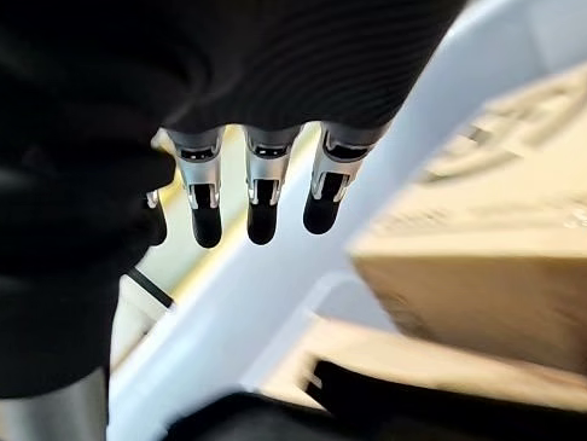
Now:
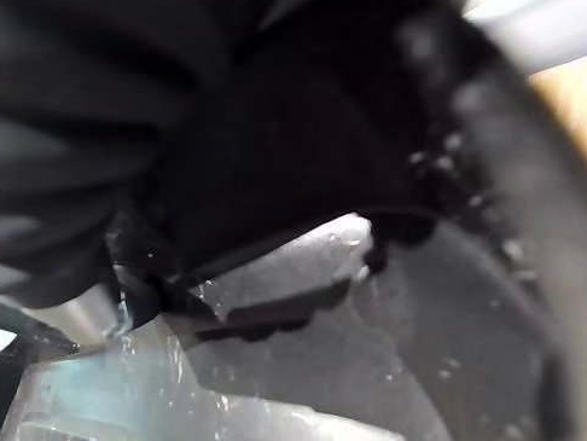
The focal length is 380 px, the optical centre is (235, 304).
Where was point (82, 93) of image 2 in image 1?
on the gripper
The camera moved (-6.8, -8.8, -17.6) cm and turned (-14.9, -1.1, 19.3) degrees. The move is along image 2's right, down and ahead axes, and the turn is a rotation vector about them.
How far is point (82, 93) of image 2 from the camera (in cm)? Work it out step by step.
In image 1: it moves with the camera, so can't triangulate
Depth ≈ 5.3 cm
